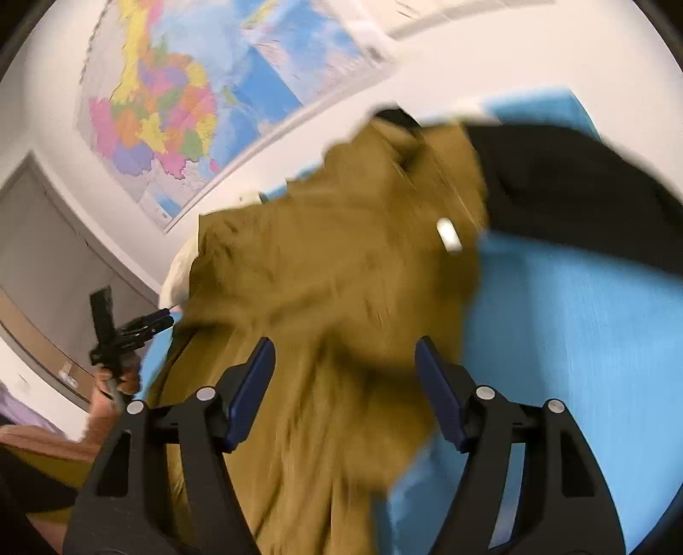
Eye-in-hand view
Compare the point at (171,217) with the point at (211,106): which one is closer to the camera?
The point at (211,106) is nearer.
Compute the depth of the point at (487,98) in camera coordinates.
Close to 25.3 centimeters.
Does the point at (237,359) fall at a range of less than 55 centimeters from the camera? (Y/N)
Y.
How far apart are the point at (126,294) and the point at (487,98) in real space, point to point?
Looks like 182.3 centimeters.
What is the distance between the camera and the point at (419,62)?
Roughly 25.0 centimeters from the viewpoint.
depth of the point at (519,179)
14.7 centimeters.
From the camera's point of view, is the point at (126,294) more than 50 centimeters away? (Y/N)
Y.
What's the spatial distance between the point at (237,359) and the point at (171,217)?
The distance is about 67.4 centimeters.
